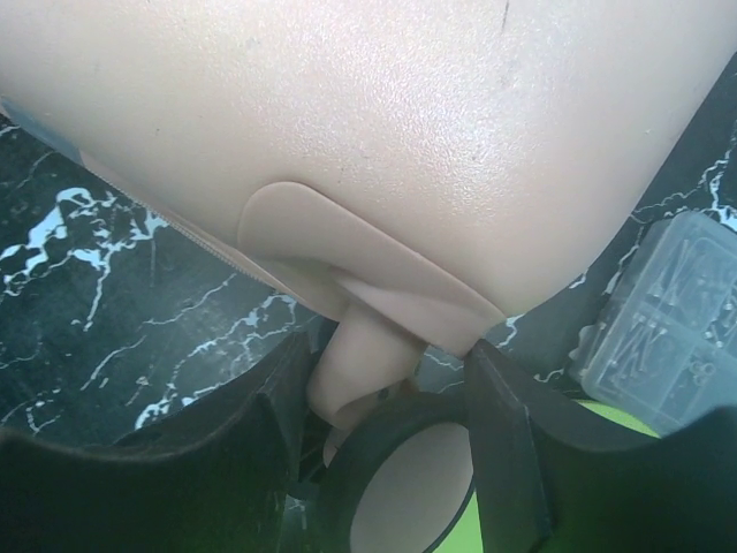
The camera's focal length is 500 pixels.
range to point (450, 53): 97 mm
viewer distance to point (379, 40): 97 mm
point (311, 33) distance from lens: 98 mm
